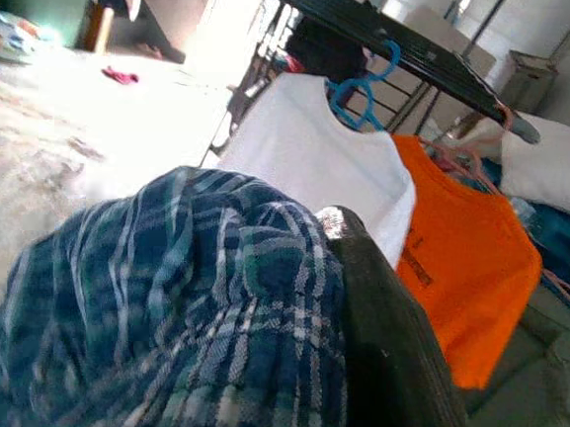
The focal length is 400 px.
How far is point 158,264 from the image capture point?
0.091 m

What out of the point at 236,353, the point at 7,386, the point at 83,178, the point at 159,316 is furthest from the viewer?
the point at 83,178

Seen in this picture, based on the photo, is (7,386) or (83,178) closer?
(7,386)

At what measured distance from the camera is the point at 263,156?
2.586ft

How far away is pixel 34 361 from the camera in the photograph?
10.7 cm

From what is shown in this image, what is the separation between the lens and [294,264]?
0.069 metres

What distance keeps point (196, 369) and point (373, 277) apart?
1.31 inches

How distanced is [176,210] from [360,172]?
22.19 inches

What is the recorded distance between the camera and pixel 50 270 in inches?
4.68

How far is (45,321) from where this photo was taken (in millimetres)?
111

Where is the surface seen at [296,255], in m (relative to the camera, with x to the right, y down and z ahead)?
(0.002, 0.007, 0.071)

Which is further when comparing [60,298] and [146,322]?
[60,298]

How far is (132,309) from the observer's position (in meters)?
0.092

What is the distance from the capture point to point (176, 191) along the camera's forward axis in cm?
10.2

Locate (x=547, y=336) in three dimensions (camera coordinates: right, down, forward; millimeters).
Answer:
(594, 278, 921)

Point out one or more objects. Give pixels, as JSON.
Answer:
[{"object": "rack", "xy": [429, 64]}]

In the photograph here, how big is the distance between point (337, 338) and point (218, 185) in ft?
0.178

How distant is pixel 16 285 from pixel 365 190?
0.551m
